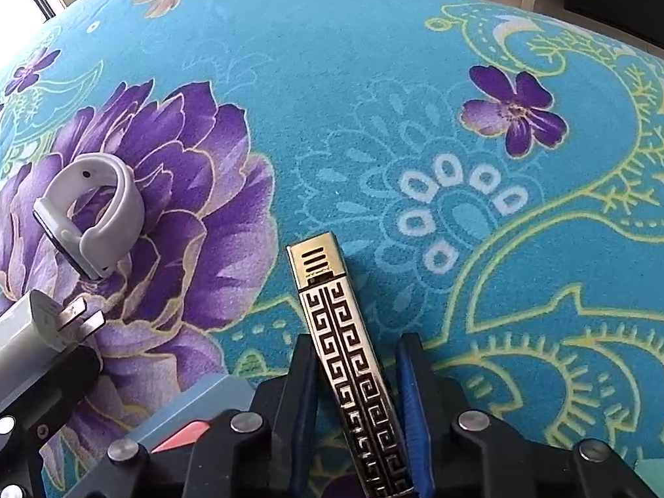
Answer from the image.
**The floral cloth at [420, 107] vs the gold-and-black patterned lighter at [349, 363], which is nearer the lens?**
gold-and-black patterned lighter

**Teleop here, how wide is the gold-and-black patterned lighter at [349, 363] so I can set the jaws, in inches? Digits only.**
0.6

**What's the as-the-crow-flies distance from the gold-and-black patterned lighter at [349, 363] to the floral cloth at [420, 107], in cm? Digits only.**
10.4

